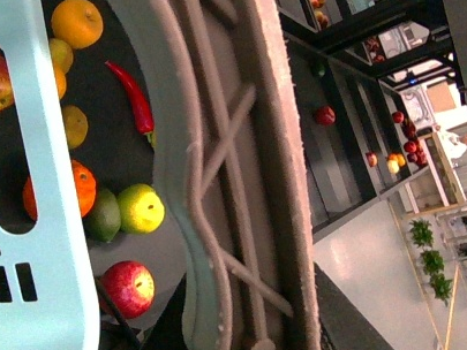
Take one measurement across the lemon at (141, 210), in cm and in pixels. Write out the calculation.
Actual size ≈ 7.1 cm
Opposite edges: (141, 184), (141, 233)
Apparent size = 233 - 184 = 49 px
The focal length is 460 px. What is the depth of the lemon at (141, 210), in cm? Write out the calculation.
Distance from the camera = focal length · actual size / apparent size = 460 · 7.1 / 49 = 66.7 cm
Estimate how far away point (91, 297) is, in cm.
25.1
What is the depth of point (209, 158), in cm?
6.4
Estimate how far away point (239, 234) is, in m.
0.07
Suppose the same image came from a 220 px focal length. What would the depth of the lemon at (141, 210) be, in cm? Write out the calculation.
Distance from the camera = focal length · actual size / apparent size = 220 · 7.1 / 49 = 31.9 cm
